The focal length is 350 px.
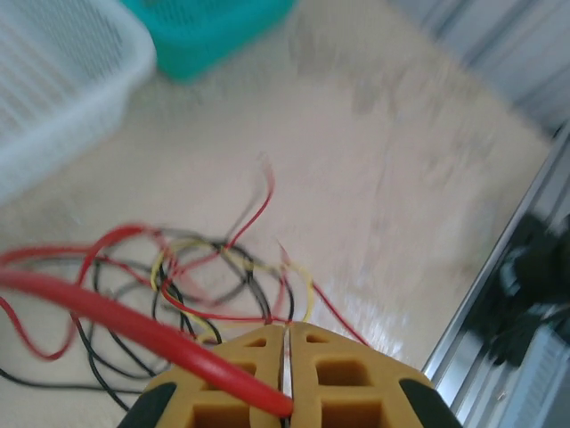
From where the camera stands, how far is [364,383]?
0.068m

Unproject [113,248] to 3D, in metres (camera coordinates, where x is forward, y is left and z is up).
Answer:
(0.316, 0.154, -0.033)

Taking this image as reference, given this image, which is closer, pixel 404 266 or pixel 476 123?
pixel 404 266

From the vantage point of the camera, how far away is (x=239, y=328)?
318mm

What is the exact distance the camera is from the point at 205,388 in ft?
0.215

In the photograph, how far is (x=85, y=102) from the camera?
247mm

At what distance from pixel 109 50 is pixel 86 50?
38mm

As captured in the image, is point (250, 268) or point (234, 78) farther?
point (234, 78)

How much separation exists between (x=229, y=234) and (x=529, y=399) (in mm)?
358

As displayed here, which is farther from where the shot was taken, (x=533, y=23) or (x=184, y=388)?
(x=533, y=23)

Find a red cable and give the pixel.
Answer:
[133,316]

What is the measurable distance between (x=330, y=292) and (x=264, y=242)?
0.276ft

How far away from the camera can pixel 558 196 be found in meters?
0.480

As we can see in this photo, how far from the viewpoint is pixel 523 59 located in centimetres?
53.5

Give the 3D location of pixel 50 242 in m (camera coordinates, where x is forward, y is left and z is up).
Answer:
(0.305, 0.205, -0.027)

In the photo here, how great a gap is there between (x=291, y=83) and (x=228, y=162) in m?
0.143

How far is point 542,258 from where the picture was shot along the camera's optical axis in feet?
1.151

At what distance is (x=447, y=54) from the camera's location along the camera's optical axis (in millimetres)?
533
